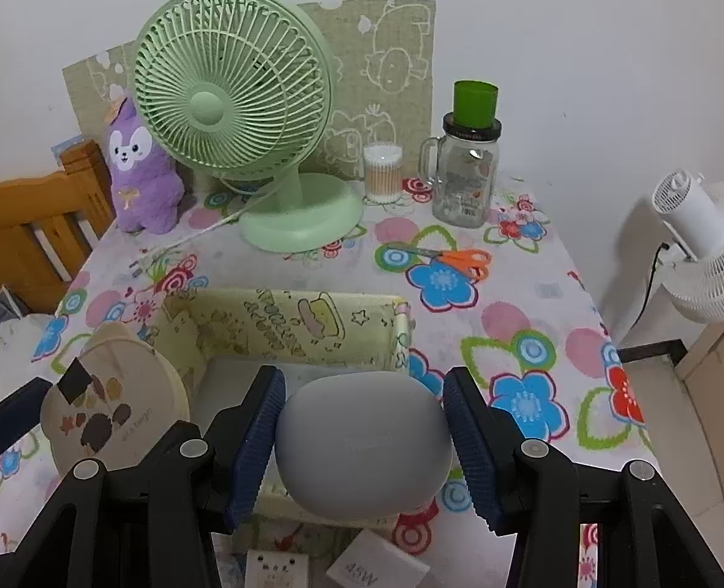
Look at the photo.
### please estimate depth for the rounded white case near (363, 451)
Give it in millimetres. Just the number.
104

### The spot at pixel (288, 536) — depth in millimetres? Just the number.
242

### Tell me the distance from the viewpoint to the spot at pixel (241, 164). Give it in millimetres. Just the number.
349

### What is the distance between the camera and the spot at pixel (351, 411) in millimetres? Just the number.
111

### The spot at pixel (492, 219): more than 230 millimeters from the lens or not?
Yep

### I'd like the distance from the camera to the spot at pixel (242, 460). Give it in millimetres. Just the number.
76

### Please verify whether the lens is less than 1000 millimeters from the spot at pixel (129, 212).
Yep

### How much distance separates the camera from the spot at pixel (108, 191) in millimetres? Just the number.
546

